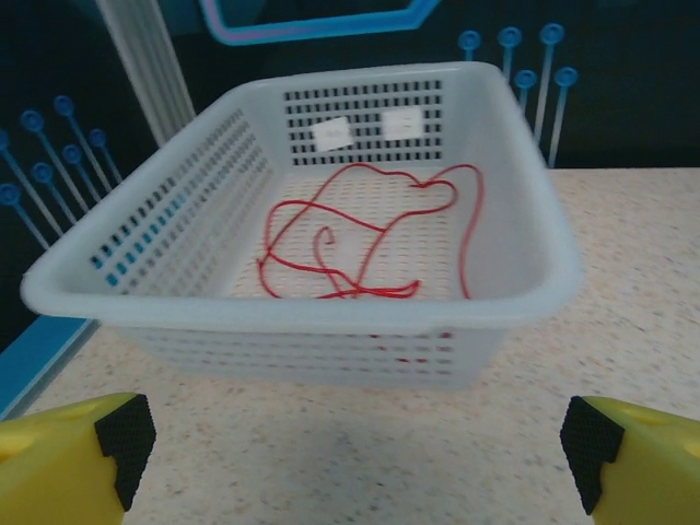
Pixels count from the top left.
Hey, which is nearer the camera, point (594, 340) or point (389, 346)? Format: JSON
=> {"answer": "point (389, 346)"}
Camera distance of point (291, 448) (cm)? Format: JSON
=> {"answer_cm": 23.6}
Given 4 centimeters, is point (67, 431) nearer the camera than that? Format: JSON
=> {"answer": false}
Estimate the distance that separates point (594, 340) and point (389, 346). (in cm) Format: JSON
=> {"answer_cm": 15.2}
